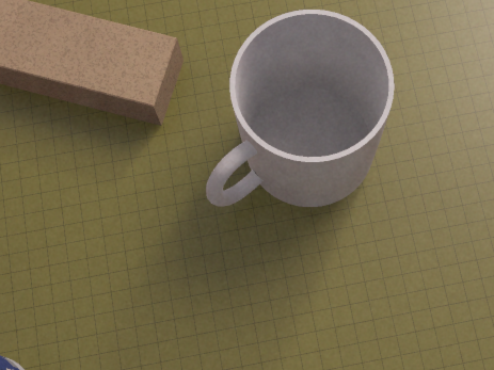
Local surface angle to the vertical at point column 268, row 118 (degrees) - 90 deg
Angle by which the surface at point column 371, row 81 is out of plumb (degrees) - 1 deg
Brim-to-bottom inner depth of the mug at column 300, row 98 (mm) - 110mm
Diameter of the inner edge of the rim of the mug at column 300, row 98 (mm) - 88mm
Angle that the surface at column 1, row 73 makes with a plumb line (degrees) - 0 deg
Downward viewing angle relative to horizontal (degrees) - 74 deg
